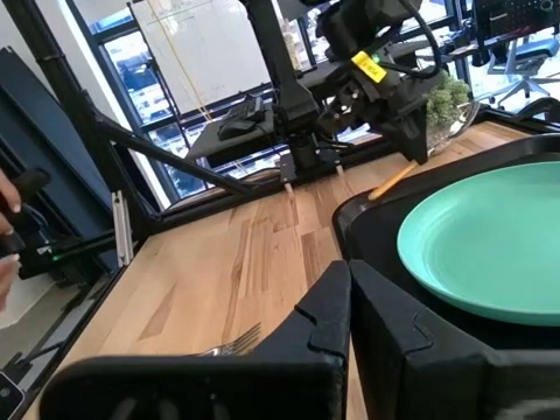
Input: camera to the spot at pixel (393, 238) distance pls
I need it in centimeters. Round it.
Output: 46 centimeters.
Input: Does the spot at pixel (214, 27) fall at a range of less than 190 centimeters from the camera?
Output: No.
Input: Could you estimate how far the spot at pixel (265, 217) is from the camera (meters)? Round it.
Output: 0.68 meters.
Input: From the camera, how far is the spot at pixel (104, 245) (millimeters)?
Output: 858 millimeters.
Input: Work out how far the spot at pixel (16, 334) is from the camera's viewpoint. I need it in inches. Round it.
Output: 111 inches.
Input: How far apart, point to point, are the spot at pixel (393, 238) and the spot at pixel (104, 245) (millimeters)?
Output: 658 millimeters.
